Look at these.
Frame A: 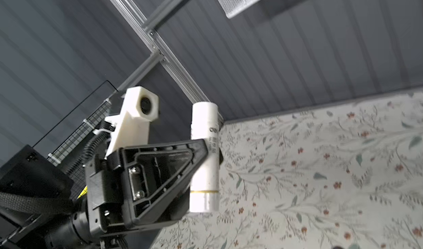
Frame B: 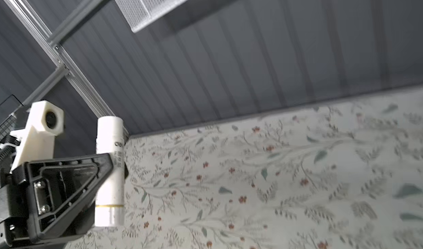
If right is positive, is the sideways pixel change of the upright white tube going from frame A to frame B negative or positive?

negative

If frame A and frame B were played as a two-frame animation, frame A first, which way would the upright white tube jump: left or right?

left

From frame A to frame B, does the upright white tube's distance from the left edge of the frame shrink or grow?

shrink

